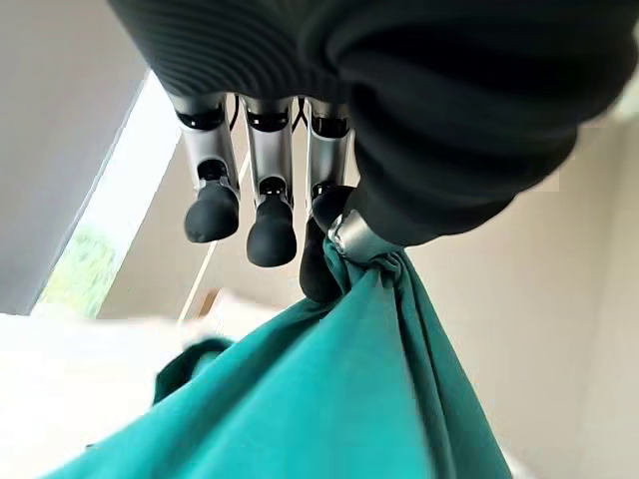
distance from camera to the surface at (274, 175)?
approximately 14.5 cm

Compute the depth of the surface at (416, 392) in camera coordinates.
approximately 9.4 cm

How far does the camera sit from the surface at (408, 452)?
approximately 7.8 cm

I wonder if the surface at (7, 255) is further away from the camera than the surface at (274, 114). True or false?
true

